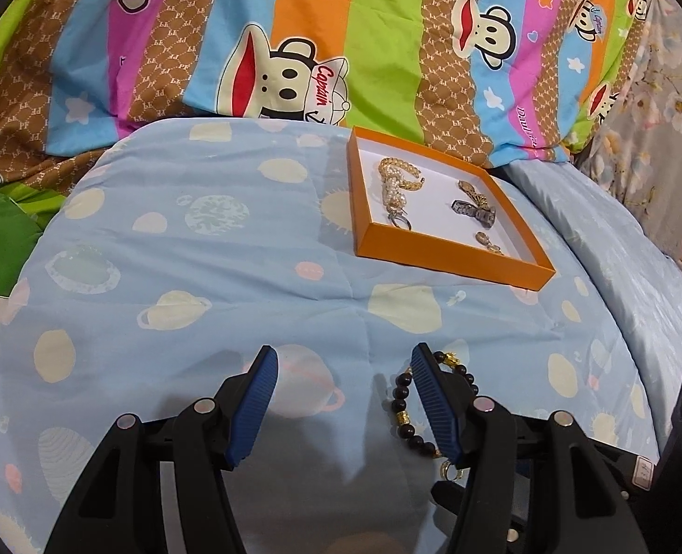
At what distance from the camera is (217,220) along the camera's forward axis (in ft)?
0.650

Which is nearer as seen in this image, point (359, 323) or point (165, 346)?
point (165, 346)

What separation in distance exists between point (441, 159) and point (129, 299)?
38.3cm

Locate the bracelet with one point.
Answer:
(402,405)

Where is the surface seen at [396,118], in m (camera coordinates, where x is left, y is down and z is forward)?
(-0.093, -0.268, 0.427)

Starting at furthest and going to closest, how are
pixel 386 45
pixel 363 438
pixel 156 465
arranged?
pixel 386 45, pixel 363 438, pixel 156 465

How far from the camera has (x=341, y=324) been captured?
170 millimetres

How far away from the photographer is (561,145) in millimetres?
655

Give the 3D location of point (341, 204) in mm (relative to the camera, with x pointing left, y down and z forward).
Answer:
(0, -64, 249)

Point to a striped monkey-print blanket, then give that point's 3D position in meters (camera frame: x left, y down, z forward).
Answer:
(297, 64), at (0.068, -0.328, 0.351)

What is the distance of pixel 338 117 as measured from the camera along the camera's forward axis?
40.2 centimetres

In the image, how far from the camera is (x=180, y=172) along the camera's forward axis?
22.3 centimetres

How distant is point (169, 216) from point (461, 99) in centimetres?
54.8

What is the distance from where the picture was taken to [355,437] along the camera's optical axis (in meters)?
0.128

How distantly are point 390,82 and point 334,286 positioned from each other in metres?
0.417

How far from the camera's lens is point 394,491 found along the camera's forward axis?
4.42 inches

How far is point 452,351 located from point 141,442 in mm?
177

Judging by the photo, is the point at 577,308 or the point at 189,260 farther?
the point at 577,308

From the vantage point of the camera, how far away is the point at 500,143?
0.449m

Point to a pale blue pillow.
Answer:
(623, 260)
